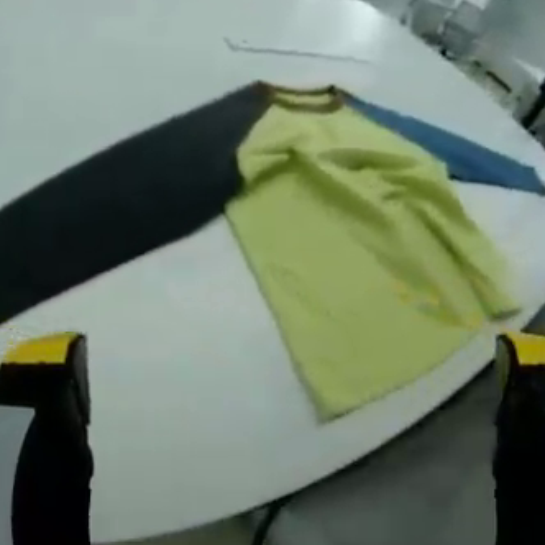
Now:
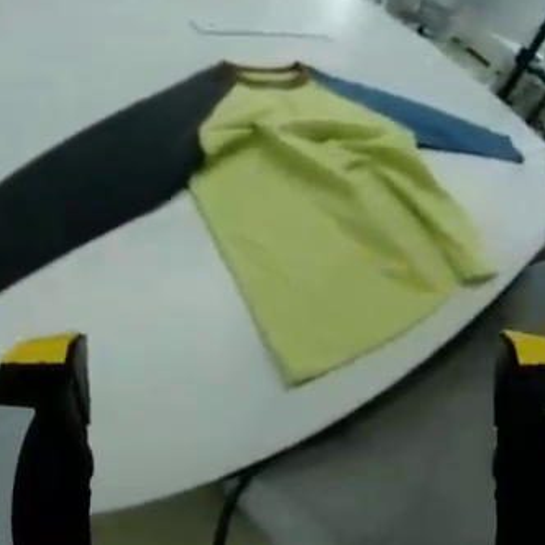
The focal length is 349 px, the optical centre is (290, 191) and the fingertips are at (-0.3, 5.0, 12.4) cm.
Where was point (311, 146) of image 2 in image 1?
[348, 175]
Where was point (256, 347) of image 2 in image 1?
[291, 379]
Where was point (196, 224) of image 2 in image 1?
[232, 251]
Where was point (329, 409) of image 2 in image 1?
[359, 442]
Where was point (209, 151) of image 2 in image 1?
[247, 177]
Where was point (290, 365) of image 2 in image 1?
[325, 399]
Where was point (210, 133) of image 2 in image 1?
[249, 158]
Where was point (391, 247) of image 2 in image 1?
[424, 281]
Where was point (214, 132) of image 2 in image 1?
[252, 156]
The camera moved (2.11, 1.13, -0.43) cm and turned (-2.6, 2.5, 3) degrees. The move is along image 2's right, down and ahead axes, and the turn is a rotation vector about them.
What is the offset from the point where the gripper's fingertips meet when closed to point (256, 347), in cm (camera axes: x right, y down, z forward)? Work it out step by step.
Same point in image 1: (291, 379)
Lens distortion: too large to triangulate
Depth ≈ 22.1 cm
Right of the camera ≈ -2.3 cm
Down from the camera ≈ 10.6 cm
From the fingertips = (right, down, depth) − fingertips = (-2.3, 10.6, 22.1) − (-0.3, 5.0, 12.4) = (-2.0, 5.6, 9.7) cm
Is that point where the fingertips would close? no
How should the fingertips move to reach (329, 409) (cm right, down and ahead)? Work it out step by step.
Same point in image 1: (359, 442)
Lens distortion: too large to triangulate
Depth ≈ 20.1 cm
Right of the camera ≈ 2.6 cm
Down from the camera ≈ 14.7 cm
From the fingertips = (right, down, depth) − fingertips = (2.6, 14.7, 20.1) − (-0.3, 5.0, 12.4) = (2.9, 9.7, 7.7) cm
Is that point where the fingertips would close? no
